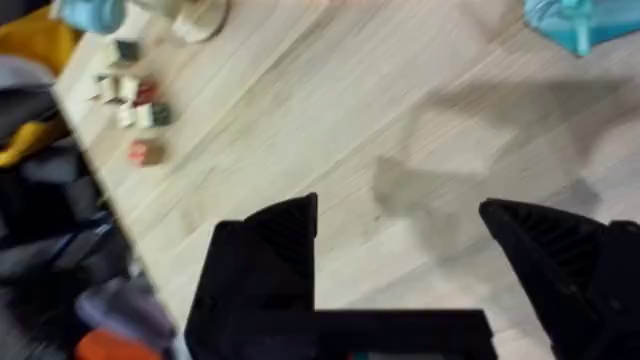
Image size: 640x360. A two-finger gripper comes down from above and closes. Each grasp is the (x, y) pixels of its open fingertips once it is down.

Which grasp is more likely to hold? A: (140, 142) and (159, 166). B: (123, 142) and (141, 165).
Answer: A

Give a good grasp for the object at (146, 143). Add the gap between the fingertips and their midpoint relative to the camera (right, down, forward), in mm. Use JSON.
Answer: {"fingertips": [[140, 135], [161, 169]], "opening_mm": 64, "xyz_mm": [-242, -46, 530]}

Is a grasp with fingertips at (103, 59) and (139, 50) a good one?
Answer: Yes

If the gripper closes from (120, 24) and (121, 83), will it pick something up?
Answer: No

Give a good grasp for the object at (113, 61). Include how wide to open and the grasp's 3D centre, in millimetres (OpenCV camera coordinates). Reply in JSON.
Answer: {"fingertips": [[122, 35], [127, 69]], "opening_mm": 49, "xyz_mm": [-282, -193, 535]}

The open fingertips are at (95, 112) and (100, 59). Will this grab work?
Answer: No

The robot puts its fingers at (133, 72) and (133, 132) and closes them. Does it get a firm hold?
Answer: Yes

